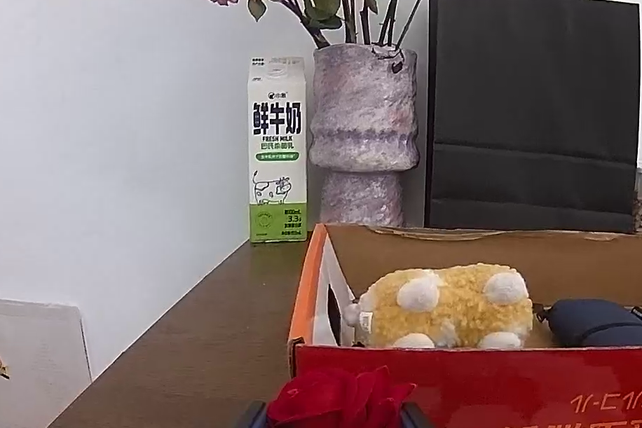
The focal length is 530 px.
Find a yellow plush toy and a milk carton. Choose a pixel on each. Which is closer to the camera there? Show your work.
Yellow plush toy: at (481, 305), depth ≈ 28.1 cm
Milk carton: at (278, 143), depth ≈ 61.7 cm
Compare the depths: 28.1 < 61.7
Closer to the camera: yellow plush toy
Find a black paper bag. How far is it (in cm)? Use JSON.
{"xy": [532, 77], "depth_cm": 54.4}
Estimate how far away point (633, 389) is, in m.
0.20
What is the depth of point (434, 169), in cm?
58.5
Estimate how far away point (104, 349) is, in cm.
86.6
